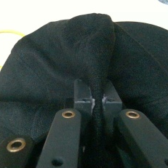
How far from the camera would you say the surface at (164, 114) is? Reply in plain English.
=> 114 mm, roughly.
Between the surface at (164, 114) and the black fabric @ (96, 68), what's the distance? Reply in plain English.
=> Best guess: 60 mm.
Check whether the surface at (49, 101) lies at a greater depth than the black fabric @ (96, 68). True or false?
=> true
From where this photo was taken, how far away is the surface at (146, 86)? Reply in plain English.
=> Roughly 131 mm.
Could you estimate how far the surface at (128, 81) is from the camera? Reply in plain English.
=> About 140 mm from the camera.
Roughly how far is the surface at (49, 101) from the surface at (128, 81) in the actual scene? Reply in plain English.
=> I'd say 75 mm.
